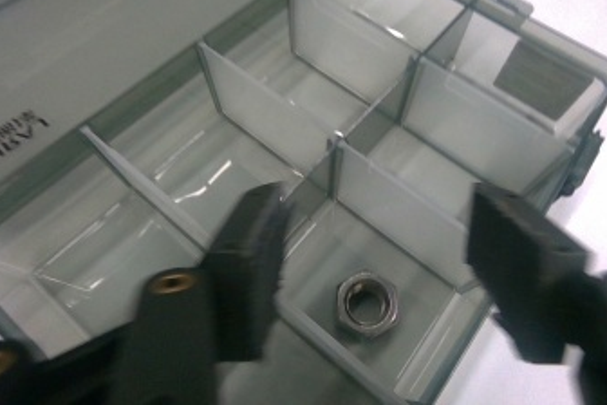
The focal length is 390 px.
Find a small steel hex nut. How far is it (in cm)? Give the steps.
Position in the image: (367, 304)
Edge pixels: (367, 272), (367, 337)
Span in the image = 337 - 272 = 65 px
Actual span: about 2.2 cm
Distance from the camera = focal length * actual span / span in the image = 390 * 2.2 / 65 = 13.2 cm
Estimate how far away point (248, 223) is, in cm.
7.9
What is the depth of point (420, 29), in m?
0.211
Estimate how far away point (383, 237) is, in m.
0.156
